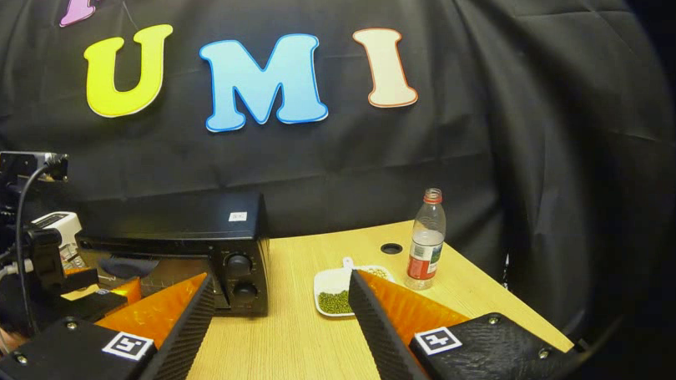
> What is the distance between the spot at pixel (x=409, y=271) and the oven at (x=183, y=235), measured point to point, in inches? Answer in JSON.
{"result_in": 15.8}
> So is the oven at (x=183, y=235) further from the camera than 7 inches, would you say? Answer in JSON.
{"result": true}
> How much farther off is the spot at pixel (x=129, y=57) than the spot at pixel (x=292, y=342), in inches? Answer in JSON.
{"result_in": 6.8}
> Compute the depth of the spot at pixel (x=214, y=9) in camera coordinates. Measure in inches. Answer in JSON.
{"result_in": 22.1}
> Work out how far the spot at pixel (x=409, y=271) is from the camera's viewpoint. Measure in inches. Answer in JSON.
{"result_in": 19.2}
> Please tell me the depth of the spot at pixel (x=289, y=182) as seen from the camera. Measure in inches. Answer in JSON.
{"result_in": 28.3}
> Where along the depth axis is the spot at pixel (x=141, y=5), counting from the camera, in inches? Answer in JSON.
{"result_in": 18.9}
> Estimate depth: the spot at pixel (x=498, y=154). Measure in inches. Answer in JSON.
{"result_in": 30.9}
